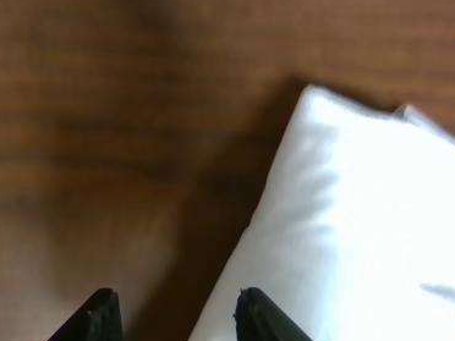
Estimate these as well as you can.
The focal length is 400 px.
How long is a straight line from the fingertips to the white fabric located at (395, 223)? Use a full sentence.
Measured from the fingertips, the white fabric is 12.1 cm away.

